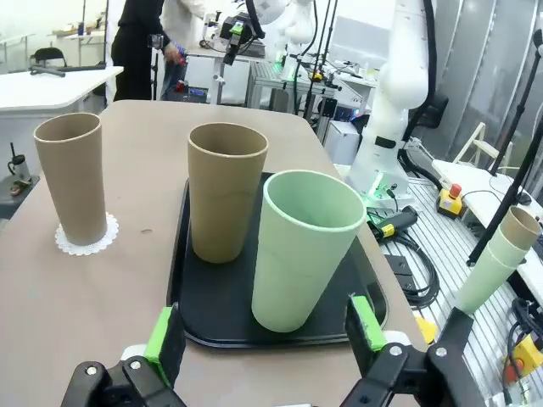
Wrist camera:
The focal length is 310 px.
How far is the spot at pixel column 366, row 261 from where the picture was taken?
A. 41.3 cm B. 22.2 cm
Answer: A
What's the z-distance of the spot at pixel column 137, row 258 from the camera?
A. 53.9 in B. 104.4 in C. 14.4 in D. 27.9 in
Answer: C
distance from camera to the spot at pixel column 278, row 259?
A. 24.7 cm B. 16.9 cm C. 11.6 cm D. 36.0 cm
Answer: A
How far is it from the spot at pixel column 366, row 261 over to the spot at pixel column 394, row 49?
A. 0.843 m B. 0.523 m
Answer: B
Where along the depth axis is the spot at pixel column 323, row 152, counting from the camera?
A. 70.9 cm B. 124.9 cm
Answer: A
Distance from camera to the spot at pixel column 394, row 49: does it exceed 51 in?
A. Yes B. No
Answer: B
